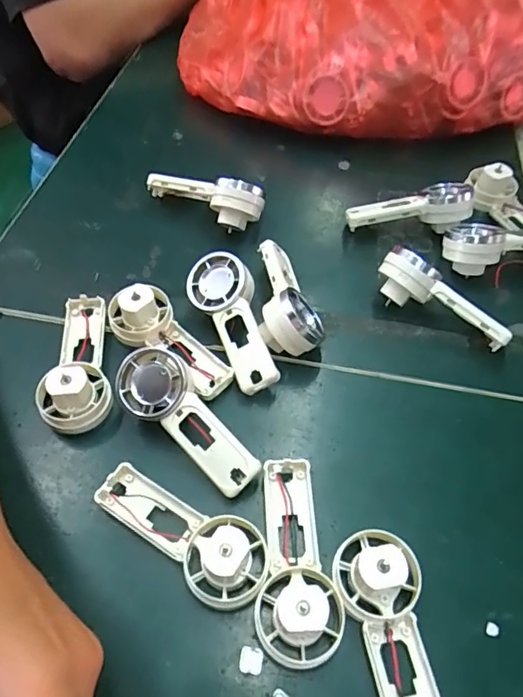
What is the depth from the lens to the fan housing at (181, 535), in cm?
25.0
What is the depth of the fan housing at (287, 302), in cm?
33.3
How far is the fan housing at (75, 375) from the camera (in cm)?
30.4
